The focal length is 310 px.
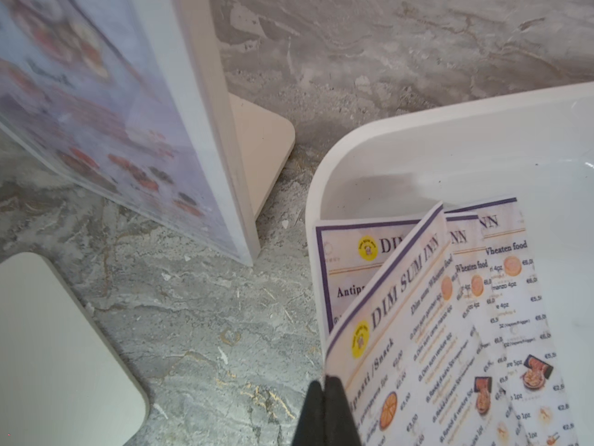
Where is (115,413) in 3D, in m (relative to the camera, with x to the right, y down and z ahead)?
(-0.126, 0.125, 0.230)

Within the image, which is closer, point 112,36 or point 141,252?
point 112,36

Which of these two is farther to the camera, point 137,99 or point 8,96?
point 8,96

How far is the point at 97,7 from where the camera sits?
0.248 feet

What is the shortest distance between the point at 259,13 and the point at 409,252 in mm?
227

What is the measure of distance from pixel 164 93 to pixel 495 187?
0.743ft

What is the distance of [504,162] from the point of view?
210mm

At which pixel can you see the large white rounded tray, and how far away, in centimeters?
[564,153], 19.9 centimeters

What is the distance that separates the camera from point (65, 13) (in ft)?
0.268

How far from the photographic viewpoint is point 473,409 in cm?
17.8

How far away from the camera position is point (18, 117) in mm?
169

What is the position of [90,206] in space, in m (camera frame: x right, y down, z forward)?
(-0.157, -0.012, 0.254)

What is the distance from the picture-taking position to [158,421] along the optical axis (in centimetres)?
22.8

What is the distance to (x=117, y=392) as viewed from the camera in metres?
0.231

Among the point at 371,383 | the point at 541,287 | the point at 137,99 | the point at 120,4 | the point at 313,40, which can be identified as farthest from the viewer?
the point at 313,40

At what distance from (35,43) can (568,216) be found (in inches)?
11.95

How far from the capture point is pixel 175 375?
231 mm

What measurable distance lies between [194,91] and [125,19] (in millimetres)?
19
